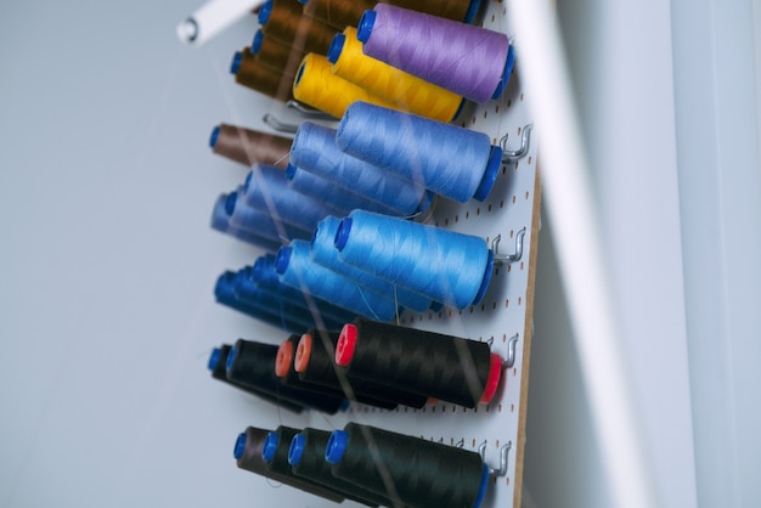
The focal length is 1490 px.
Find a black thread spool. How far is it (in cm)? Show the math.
Position in the image: (420, 361)
Endpoints: (338, 342), (499, 379)
Size in pixels = √((499 - 338)² + (379 - 342)²) = 165 px
Physical size ≈ 11.2 cm
Distance = focal length · physical size / size in pixels = 1490 · 11.2 / 165 = 101.1 cm
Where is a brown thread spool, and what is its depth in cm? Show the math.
Position in the image: (251, 146)
Endpoints: (216, 140), (287, 152)
Size in pixels = √((287 - 216)² + (152 - 140)²) = 72 px
Physical size ≈ 6.4 cm
Distance = focal length · physical size / size in pixels = 1490 · 6.4 / 72 = 132.4 cm
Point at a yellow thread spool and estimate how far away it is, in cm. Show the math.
Position in the image: (393, 82)
Endpoints: (331, 49), (455, 114)
Size in pixels = √((455 - 331)² + (114 - 49)²) = 140 px
Physical size ≈ 10.5 cm
Distance = focal length · physical size / size in pixels = 1490 · 10.5 / 140 = 111.8 cm
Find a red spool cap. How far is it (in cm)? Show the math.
Position in the image: (492, 378)
Endpoints: (486, 402), (499, 355)
Size in pixels = √((499 - 486)² + (402 - 355)²) = 49 px
Physical size ≈ 3.3 cm
Distance = focal length · physical size / size in pixels = 1490 · 3.3 / 49 = 100.3 cm
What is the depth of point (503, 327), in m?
1.03
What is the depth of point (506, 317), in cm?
102.8
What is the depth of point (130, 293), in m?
1.35
